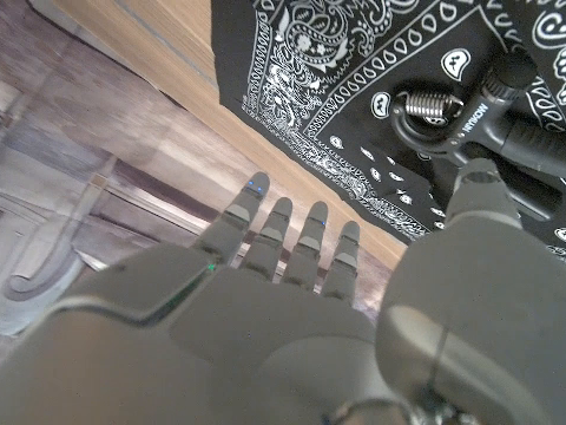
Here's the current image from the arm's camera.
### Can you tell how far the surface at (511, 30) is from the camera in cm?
Roughly 12.0 cm

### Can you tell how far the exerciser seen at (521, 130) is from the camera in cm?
Roughly 15.1 cm

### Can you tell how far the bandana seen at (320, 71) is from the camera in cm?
Roughly 24.4 cm

